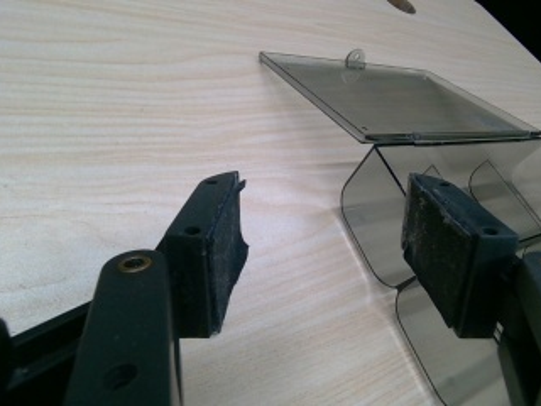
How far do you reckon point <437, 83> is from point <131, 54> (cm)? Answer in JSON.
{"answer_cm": 26.5}
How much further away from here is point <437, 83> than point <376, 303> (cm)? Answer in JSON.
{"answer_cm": 15.8}
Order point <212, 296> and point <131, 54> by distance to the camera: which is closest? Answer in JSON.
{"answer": "point <212, 296>"}
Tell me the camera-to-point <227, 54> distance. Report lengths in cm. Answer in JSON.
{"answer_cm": 25.1}
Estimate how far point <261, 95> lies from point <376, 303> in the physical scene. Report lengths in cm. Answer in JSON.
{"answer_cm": 14.6}
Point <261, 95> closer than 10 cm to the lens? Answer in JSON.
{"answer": false}
